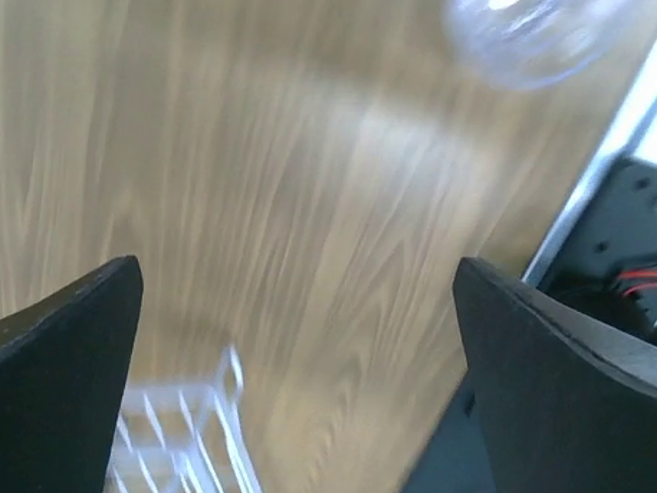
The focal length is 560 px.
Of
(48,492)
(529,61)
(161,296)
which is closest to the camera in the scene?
(48,492)

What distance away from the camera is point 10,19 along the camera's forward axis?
0.327 metres

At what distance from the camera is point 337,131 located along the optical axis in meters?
0.323

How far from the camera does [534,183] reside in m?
0.318

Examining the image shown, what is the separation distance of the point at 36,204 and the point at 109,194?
5.3 centimetres

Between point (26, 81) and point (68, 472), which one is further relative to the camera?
point (26, 81)

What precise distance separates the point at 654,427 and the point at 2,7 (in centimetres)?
38.2

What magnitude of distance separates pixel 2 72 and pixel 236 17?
151 mm

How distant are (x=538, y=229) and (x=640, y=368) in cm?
25.5

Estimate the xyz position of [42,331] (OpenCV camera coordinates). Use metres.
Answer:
(-0.048, 0.014, 0.092)

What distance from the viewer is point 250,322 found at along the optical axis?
0.358m

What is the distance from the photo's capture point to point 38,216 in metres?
0.356

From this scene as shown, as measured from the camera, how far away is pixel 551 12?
11.62 inches

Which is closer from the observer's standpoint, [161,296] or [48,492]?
[48,492]

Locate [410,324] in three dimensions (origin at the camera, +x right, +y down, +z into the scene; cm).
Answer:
(5.2, 4.7, 34.7)

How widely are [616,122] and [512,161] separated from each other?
0.055 m

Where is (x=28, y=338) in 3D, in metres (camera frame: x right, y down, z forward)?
(-0.048, 0.015, 0.088)

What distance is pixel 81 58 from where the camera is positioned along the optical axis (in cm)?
32.8

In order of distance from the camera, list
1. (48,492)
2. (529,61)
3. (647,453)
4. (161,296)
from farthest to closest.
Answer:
(161,296), (529,61), (48,492), (647,453)

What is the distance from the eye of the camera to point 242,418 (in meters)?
0.378

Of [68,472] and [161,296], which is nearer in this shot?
[68,472]

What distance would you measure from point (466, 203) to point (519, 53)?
8.2 centimetres

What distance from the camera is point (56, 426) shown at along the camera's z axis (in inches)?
3.82
